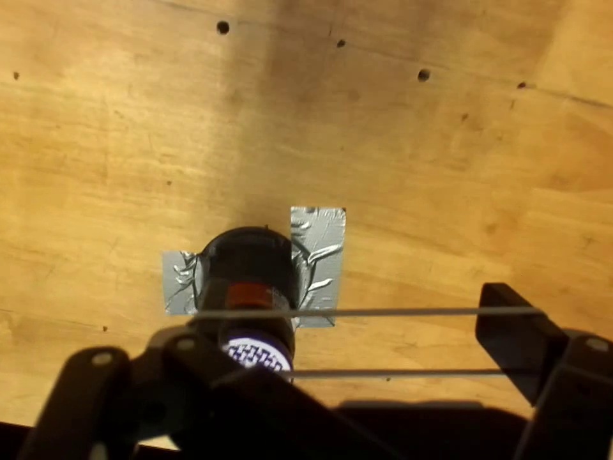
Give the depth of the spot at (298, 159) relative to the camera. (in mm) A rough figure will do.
393
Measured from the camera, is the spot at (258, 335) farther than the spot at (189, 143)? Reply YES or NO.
NO
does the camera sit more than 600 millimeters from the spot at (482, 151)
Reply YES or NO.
NO
